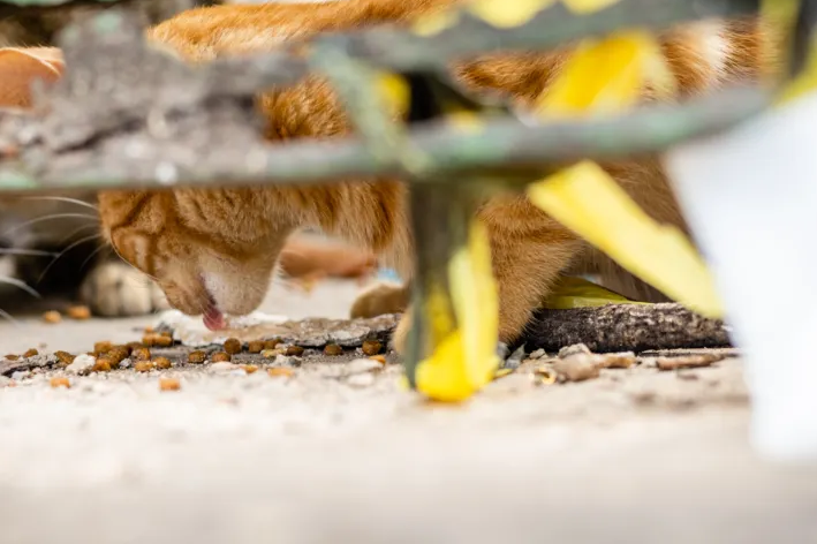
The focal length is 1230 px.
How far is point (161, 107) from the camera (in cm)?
45.8
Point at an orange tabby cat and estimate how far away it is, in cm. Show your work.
Pixel: (372, 213)
Endpoints: (105, 220), (758, 34)
Size in the image = sqrt((758 - 105)**2 + (220 - 34)**2) = 679 px
Physical size ~ 34.3 cm
Distance from the camera = focal length * physical size / size in the image = 1230 * 34.3 / 679 = 62.1 cm
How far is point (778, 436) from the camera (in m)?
0.399
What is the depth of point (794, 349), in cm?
40.2
